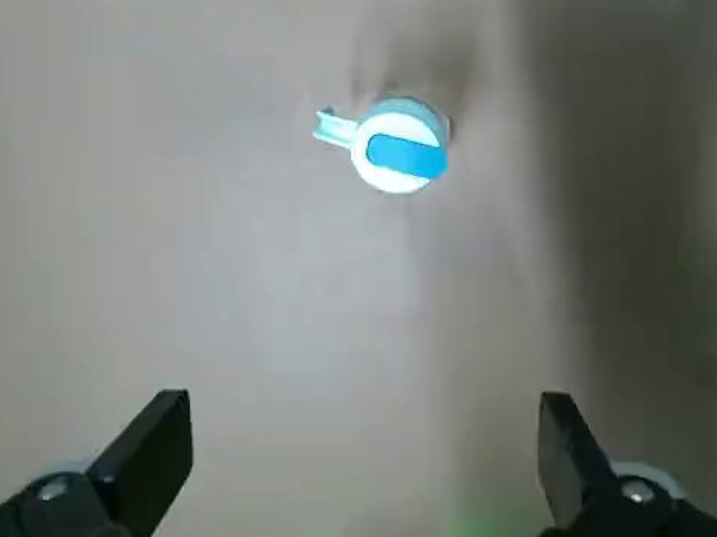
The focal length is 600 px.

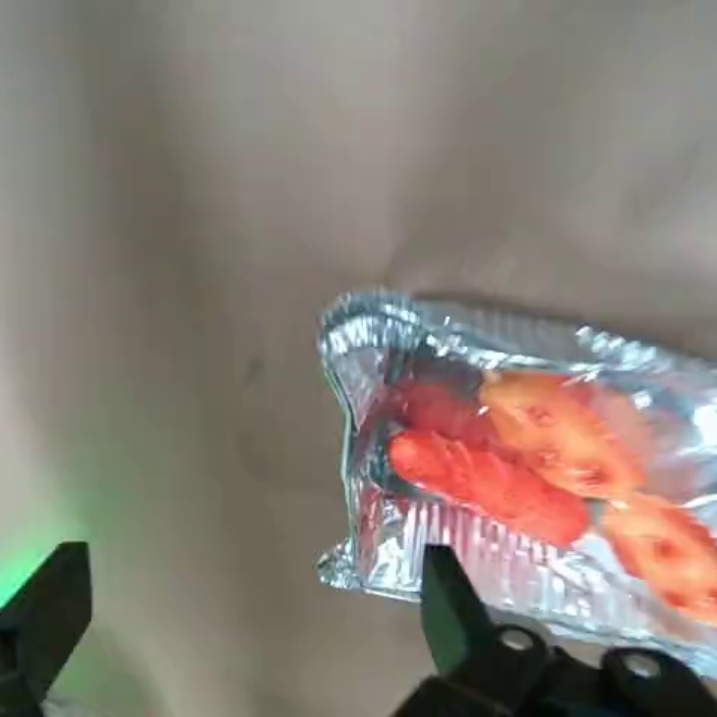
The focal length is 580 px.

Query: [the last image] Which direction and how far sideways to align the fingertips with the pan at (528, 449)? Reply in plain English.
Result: With respect to the gripper tips, the lateral displacement of the pan at (528, 449) is 10.7 cm to the right.
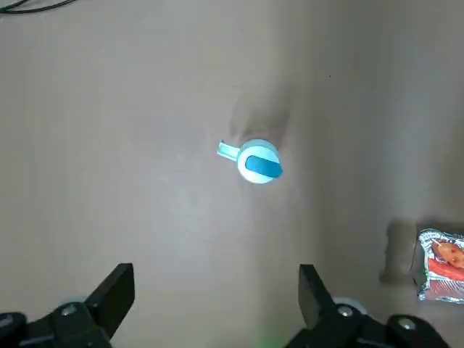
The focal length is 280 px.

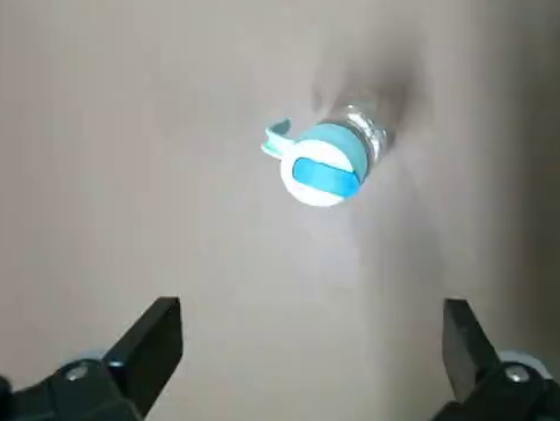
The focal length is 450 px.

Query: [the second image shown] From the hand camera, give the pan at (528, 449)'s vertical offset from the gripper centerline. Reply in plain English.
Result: The vertical component of the pan at (528, 449)'s offset from the gripper axis, in the wrist image, is 0.5 cm up.
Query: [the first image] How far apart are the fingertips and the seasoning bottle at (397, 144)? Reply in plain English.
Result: Distance from the claw tips to the seasoning bottle at (397, 144) is estimated at 25.4 cm.
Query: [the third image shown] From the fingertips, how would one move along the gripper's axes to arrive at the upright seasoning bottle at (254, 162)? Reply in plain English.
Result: The arm brings its fingertips to the upright seasoning bottle at (254, 162) by translating the gripper 3.4 cm to the right, 4.2 cm up and 24.9 cm forward.
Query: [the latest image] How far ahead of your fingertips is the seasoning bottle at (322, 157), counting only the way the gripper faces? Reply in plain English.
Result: Ignoring sideways offset, the seasoning bottle at (322, 157) is ahead of the fingertips along the gripper's pointing direction by 20.1 cm.
